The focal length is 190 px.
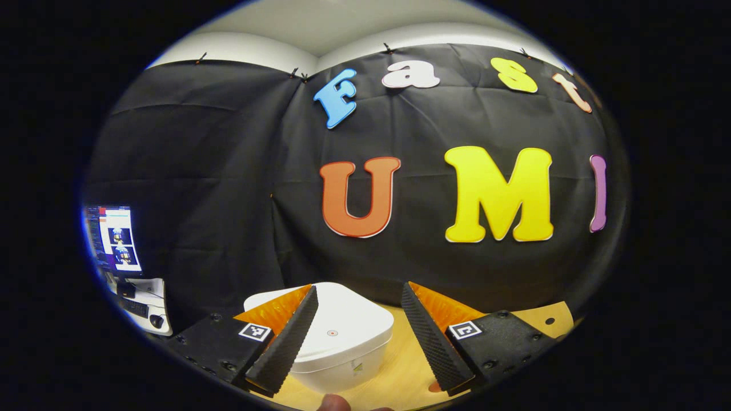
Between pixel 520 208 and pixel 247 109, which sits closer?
pixel 520 208

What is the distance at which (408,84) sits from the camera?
0.509 meters

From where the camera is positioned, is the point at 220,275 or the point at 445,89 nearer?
the point at 445,89

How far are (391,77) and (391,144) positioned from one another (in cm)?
35.7

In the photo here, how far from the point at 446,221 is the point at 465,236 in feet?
0.223

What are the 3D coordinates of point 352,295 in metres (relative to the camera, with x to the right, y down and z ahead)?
(-0.023, 0.179, 0.301)

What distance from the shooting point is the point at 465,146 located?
1.372ft

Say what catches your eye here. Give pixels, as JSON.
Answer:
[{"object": "white garbage bin", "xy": [337, 342]}, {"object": "wooden worktop", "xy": [400, 370]}, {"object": "lit monitor", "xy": [115, 238]}, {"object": "white desk", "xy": [154, 310]}]

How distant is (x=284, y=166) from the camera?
0.707 m

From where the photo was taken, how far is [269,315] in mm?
85

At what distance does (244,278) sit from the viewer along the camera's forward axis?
2.084 feet

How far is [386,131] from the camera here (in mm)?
550

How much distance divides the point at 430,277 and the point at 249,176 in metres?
0.802

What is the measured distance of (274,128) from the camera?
706mm

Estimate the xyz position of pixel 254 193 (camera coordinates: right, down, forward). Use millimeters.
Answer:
(-470, -78, 682)

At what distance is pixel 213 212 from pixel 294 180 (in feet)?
1.281

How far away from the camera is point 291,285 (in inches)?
28.30

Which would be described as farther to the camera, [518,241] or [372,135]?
[372,135]
